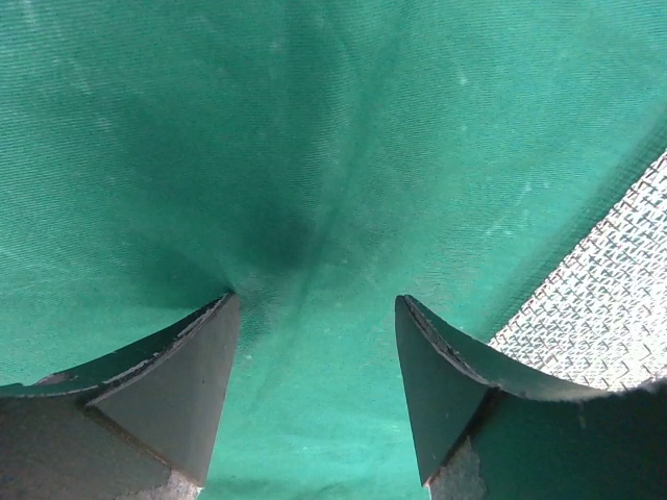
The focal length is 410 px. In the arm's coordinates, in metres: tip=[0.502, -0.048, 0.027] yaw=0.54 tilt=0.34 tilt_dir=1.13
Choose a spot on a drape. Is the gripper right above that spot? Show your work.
Drape: pixel (313, 188)
Where the gripper would land: (312, 287)
Gap right in the picture ≈ 0.001 m
Gap up in the picture ≈ 0.044 m
Picture right, in the arm's axes = (cos(yaw), sin(yaw)) = (cos(0.54), sin(0.54)) = (0.858, 0.514)
Picture up, in the arm's axes = (-sin(yaw), cos(yaw)) = (-0.514, 0.858)
Move = gap right × picture right + gap up × picture up = 0.001 × (0.858, 0.514) + 0.044 × (-0.514, 0.858) = (-0.022, 0.038) m
New position = tip + move = (0.502, -0.048) + (-0.022, 0.038) = (0.480, -0.010) m
Distance to move = √((-0.022)² + 0.038²) = 0.044 m
Lined up (within 0.02 m)? 0.044 ≥ 0.02, so no
